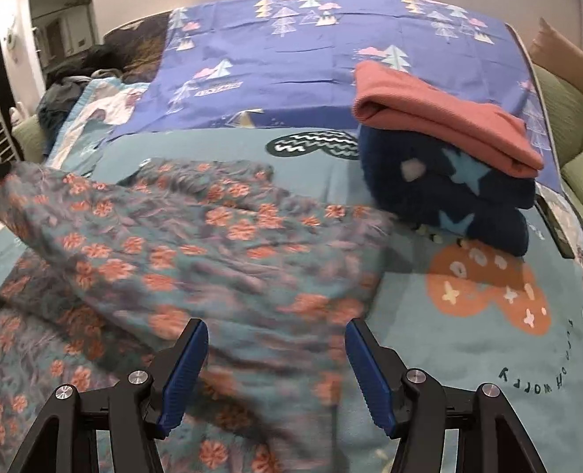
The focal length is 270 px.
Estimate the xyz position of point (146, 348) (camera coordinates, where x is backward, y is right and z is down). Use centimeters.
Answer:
(-14.9, -9.4, 7.2)

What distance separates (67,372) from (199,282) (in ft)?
0.427

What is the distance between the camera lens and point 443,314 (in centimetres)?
17.1

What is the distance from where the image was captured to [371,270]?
0.183m

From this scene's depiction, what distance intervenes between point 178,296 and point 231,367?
5.3 centimetres

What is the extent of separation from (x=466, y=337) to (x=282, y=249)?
15.2 cm

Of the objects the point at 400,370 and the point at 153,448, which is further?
the point at 400,370

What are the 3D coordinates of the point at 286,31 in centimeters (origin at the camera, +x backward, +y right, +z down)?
(-78.4, -0.8, -74.9)

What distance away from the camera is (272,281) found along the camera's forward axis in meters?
0.169

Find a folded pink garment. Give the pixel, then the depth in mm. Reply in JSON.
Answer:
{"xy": [443, 119], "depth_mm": 174}

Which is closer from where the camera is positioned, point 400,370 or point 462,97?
point 400,370

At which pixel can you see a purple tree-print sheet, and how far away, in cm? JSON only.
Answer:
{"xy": [298, 58], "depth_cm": 72.2}

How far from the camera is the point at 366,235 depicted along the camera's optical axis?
204 millimetres

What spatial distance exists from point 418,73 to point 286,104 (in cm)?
42.8

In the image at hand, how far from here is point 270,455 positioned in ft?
0.354

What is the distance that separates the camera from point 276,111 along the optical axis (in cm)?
59.0

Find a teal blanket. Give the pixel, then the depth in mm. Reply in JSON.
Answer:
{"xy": [496, 362], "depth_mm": 139}

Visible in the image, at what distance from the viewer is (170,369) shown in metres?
0.074

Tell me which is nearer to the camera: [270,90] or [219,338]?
[219,338]

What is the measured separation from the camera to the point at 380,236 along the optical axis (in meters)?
0.204
